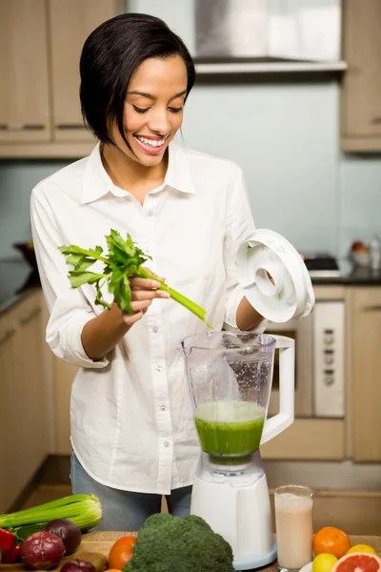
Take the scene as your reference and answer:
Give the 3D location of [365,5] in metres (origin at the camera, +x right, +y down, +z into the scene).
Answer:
(0.70, -1.13, 3.38)

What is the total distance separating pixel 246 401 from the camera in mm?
1218

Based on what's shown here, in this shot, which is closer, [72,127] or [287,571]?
[287,571]

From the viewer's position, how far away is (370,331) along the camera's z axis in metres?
3.33

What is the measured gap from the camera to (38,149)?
140 inches

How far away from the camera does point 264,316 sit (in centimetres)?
133

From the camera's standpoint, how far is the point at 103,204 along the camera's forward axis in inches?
59.5

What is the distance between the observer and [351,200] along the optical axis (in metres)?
3.81

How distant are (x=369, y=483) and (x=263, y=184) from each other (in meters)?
1.39

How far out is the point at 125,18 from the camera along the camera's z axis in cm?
137

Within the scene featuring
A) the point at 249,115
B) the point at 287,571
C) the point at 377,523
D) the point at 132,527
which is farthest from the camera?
the point at 249,115

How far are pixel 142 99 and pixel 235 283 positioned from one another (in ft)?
1.28

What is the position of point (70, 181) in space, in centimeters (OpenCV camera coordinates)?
(-22, -19, 153)

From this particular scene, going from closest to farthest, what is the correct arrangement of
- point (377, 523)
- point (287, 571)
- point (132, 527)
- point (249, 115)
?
point (287, 571) < point (132, 527) < point (377, 523) < point (249, 115)

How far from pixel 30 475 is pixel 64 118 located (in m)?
1.45

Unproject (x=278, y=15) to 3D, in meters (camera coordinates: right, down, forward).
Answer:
(0.37, -1.12, 3.49)

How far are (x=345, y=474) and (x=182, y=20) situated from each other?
1.99m

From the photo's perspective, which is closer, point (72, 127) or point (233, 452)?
point (233, 452)

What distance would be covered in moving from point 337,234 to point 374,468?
1.06m

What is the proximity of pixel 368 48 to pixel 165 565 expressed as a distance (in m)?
2.82

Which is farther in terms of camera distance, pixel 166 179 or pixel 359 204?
pixel 359 204

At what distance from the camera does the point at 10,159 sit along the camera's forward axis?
152 inches

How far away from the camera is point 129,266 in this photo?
1.11m
